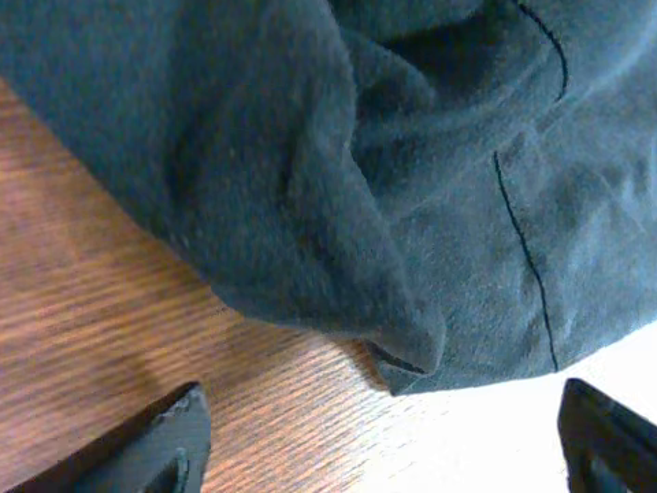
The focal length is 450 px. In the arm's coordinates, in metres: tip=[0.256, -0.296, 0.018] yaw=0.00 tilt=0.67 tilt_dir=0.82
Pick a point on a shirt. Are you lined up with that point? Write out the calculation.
Shirt: pixel (420, 359)
Spot straight below the gripper: (329, 370)
Gap right in the picture ≈ 0.012 m
Gap up in the picture ≈ 0.008 m
Picture right, in the arm's axes = (cos(yaw), sin(yaw)) = (cos(0.00), sin(0.00)) = (1.000, 0.000)
Picture up, in the arm's axes = (-sin(yaw), cos(yaw)) = (0.000, 1.000)
Move = gap right × picture right + gap up × picture up = 0.012 × (1.000, 0.000) + 0.008 × (0.000, 1.000) = (0.012, 0.008) m
New position = tip + move = (0.256, -0.296) + (0.012, 0.008) = (0.268, -0.288) m
Distance to move = √(0.012² + 0.008²) = 0.014 m
Lined up (within 0.02 m)? 0.014 < 0.02, so yes
